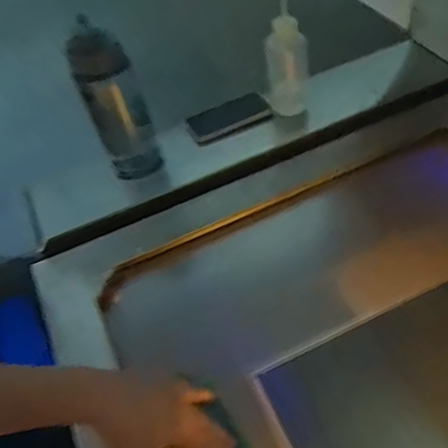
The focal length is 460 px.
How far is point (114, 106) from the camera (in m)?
0.710
